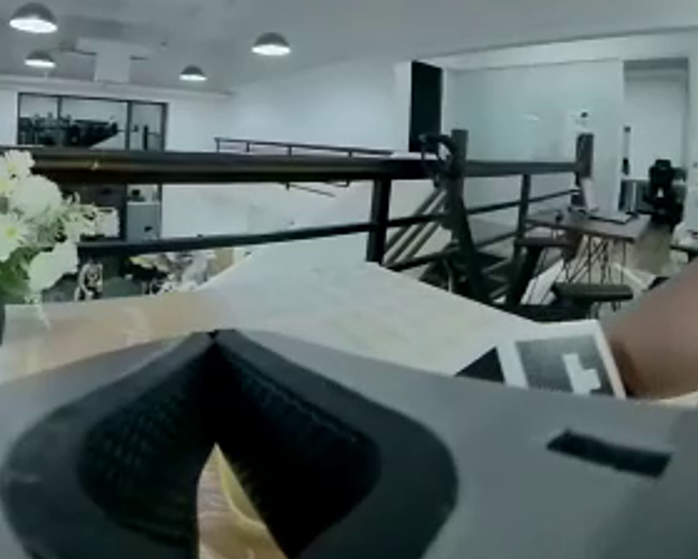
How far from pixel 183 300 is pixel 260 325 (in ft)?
0.518

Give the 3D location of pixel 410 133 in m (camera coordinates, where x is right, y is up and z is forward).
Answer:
(0.893, 1.874, 4.974)

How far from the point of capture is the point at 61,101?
14.642ft

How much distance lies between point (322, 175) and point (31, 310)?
83.7 cm

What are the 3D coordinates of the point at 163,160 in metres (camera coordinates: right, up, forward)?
(-0.405, 0.250, 0.738)

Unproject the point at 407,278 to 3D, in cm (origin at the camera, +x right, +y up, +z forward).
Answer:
(14.3, 0.1, 99.1)

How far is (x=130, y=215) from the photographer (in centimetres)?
668.7

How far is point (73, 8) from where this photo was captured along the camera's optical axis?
333.7 centimetres

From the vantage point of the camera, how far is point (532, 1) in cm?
312.4

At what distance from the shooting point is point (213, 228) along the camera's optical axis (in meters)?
6.433

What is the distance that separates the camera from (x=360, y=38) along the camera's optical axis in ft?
13.923

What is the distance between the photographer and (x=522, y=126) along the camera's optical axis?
4.807m

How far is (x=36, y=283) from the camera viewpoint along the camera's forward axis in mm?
310

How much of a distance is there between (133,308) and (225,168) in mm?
424

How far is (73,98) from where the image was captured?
4.578 meters

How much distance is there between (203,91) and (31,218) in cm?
693.9

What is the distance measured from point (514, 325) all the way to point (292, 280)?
460 mm

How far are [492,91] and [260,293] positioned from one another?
534.0 cm
